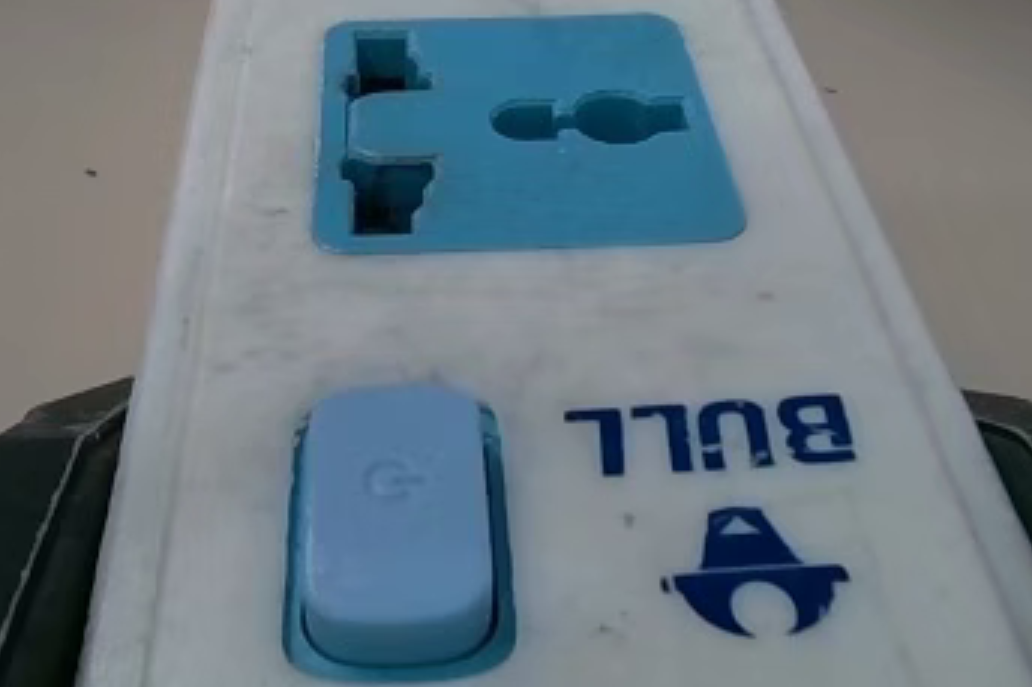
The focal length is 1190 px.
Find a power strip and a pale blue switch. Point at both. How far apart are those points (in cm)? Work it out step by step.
Power strip: pixel (541, 355), depth ≈ 7.6 cm
Pale blue switch: pixel (394, 490), depth ≈ 6.7 cm
Difference in the image plane ≈ 1.2 cm
Depth difference = 7.6 - 6.7 = 0.9 cm
Total distance = √(difference in the image plane² + depth difference²) = √(1.2² + 0.9²) = 1.5 cm
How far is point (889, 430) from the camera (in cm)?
7.2
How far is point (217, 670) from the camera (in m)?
0.06
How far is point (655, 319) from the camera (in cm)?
7.8
